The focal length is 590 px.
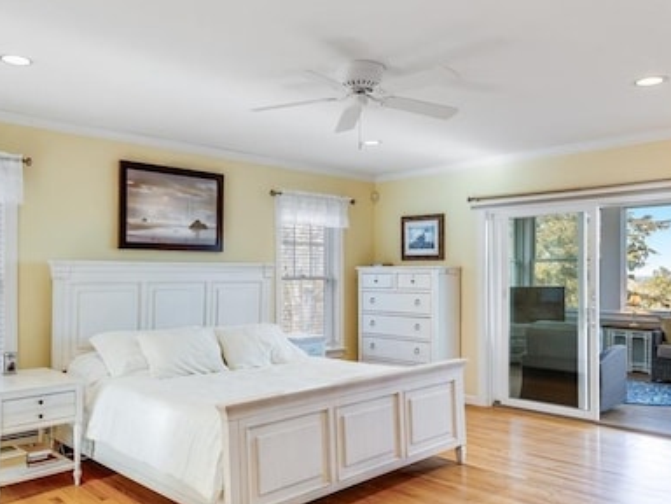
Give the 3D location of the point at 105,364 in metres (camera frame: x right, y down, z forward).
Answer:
(-1.58, 0.78, 3.92)

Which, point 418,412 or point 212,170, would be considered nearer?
point 418,412

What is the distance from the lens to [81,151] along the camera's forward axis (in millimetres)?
4416

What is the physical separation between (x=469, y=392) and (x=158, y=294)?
3.28 metres

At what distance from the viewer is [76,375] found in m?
3.94

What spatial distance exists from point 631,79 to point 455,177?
2.67 meters

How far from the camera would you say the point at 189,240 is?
5039 millimetres

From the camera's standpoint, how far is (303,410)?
3.11m

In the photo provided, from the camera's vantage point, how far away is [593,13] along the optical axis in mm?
2643

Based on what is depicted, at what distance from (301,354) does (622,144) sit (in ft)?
10.5

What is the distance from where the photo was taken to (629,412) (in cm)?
579

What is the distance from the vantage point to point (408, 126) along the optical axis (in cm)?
460

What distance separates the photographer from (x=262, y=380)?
3.92 m

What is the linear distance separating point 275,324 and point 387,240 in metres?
1.97

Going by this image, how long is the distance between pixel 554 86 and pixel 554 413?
10.6 ft

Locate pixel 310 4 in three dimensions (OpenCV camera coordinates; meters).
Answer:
(-0.11, -1.02, 2.49)

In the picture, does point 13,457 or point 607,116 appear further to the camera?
point 607,116

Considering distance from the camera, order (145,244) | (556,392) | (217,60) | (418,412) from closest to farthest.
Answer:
(217,60)
(418,412)
(145,244)
(556,392)

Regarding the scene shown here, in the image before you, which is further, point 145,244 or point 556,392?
point 556,392

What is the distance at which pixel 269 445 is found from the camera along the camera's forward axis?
292 centimetres

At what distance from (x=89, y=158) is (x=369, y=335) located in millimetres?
3302

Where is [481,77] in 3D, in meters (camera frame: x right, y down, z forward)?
(0.82, -0.99, 3.47)

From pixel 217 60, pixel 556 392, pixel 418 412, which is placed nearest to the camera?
pixel 217 60
